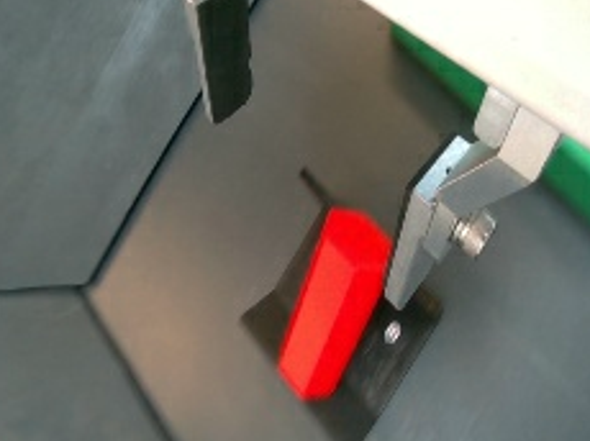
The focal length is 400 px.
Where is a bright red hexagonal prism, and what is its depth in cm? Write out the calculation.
Location: (332, 306)
Endpoints: (300, 294), (370, 319)
Size in pixels = √((370 − 300)² + (319 − 294)²) = 74 px
Physical size ≈ 4.9 cm
Distance from the camera = focal length × physical size / size in pixels = 400 × 4.9 / 74 = 26.5 cm
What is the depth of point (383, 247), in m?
0.261
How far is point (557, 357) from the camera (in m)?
0.283
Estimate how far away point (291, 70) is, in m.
0.388
